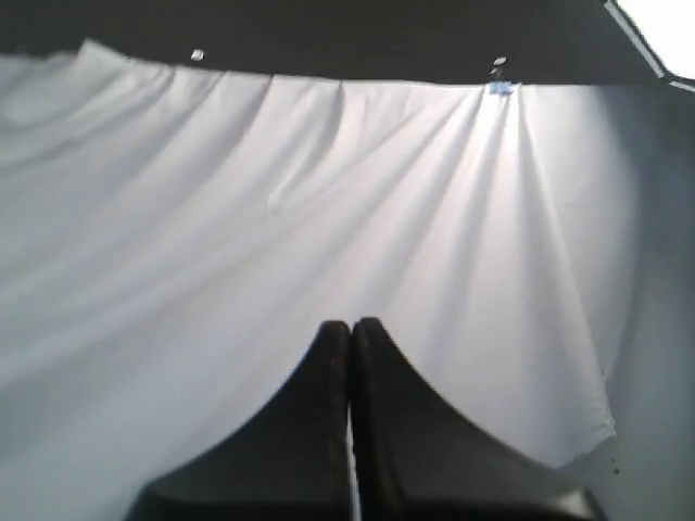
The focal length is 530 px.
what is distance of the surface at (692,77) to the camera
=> The depth is 42.8 inches.
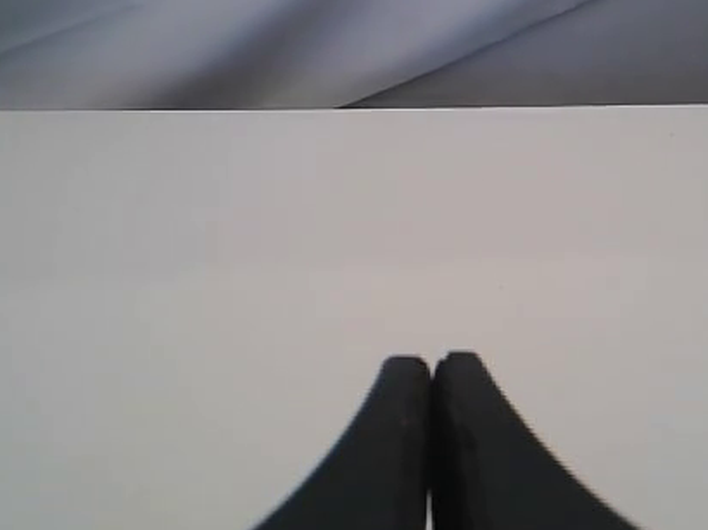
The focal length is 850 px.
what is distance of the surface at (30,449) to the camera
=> The depth is 15.2 inches.
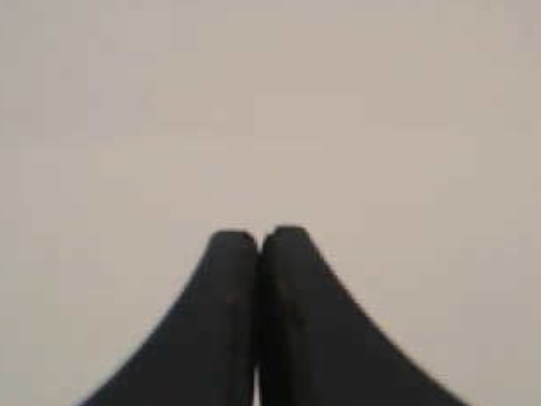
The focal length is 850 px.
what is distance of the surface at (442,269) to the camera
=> The depth is 16.0 inches.
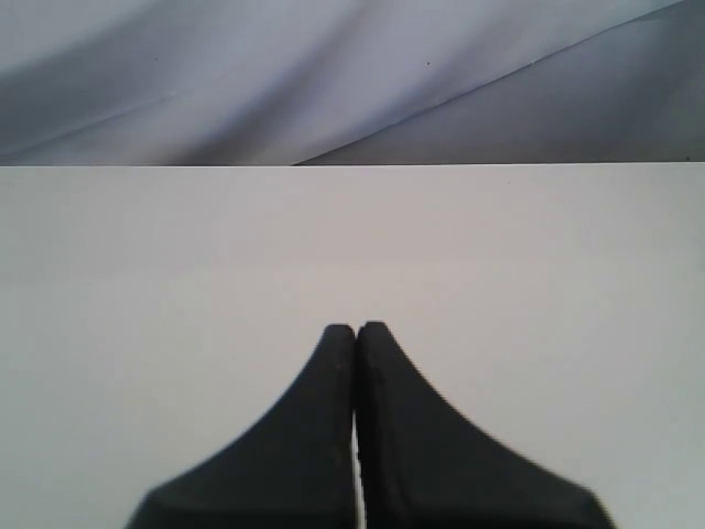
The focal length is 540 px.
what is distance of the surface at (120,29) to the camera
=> The depth is 31.8 inches.
